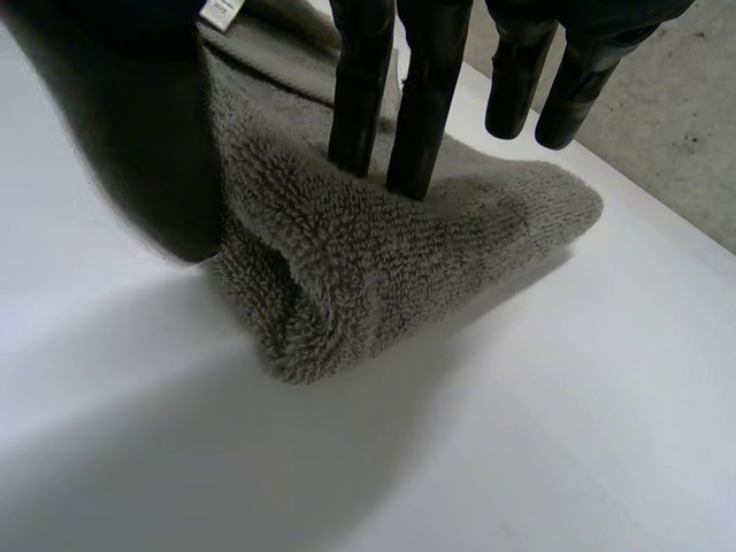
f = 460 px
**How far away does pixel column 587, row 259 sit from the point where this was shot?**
324 mm

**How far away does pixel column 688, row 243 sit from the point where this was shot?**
480 mm

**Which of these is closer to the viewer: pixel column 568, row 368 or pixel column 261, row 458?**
pixel column 261, row 458

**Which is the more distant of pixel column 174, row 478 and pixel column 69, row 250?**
pixel column 69, row 250

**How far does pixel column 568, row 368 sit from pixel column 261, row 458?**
166 mm

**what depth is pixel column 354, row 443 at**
174 mm

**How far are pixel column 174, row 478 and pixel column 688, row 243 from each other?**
537 mm

